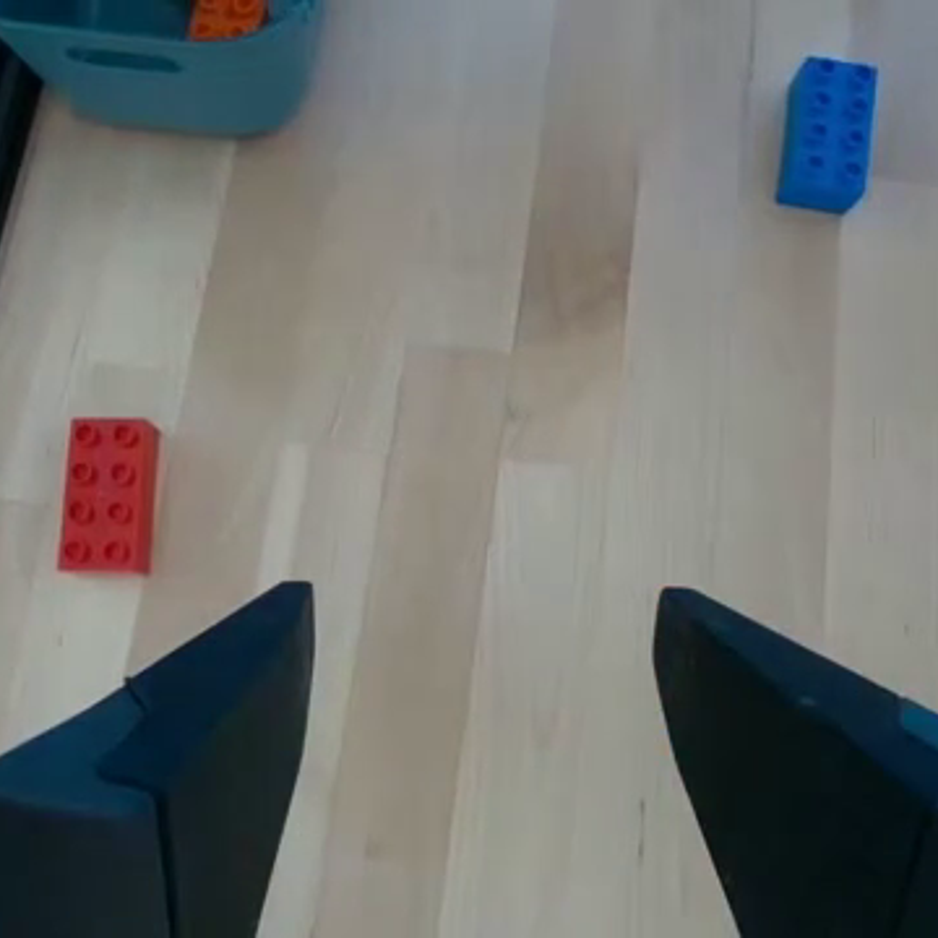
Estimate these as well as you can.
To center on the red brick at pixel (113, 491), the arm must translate left.
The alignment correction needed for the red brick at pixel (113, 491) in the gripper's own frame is 13 cm left and 7 cm down.
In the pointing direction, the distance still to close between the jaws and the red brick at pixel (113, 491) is 23 cm.
